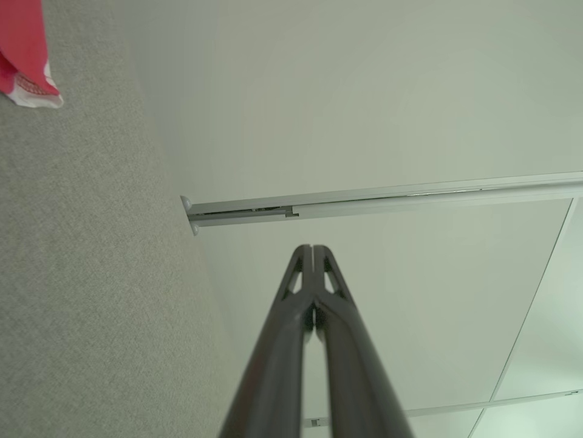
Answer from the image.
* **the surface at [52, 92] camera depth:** 20.1 cm.
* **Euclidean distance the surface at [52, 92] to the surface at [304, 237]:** 64.2 cm.
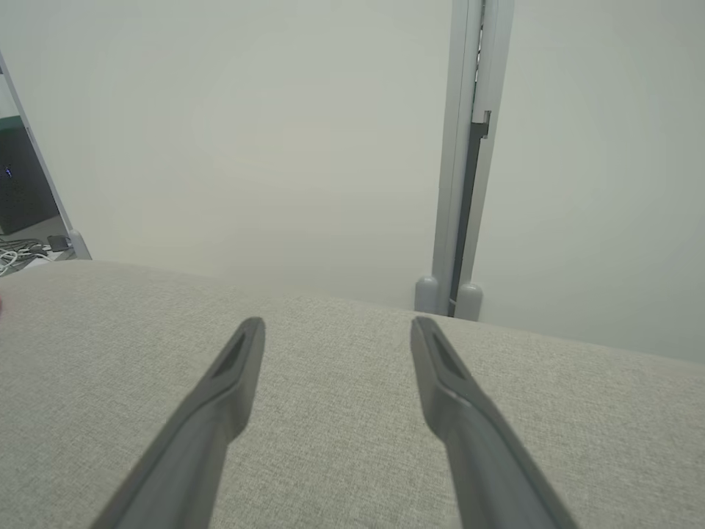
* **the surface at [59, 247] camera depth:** 136.4 cm.
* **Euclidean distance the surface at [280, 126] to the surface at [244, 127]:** 7.6 cm.
